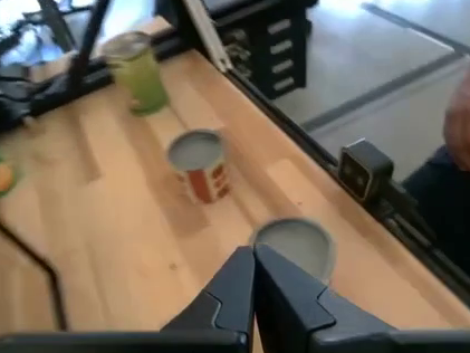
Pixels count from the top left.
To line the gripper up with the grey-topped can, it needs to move 2.4 inches to the right.
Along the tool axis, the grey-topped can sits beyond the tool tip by 8.1 inches.
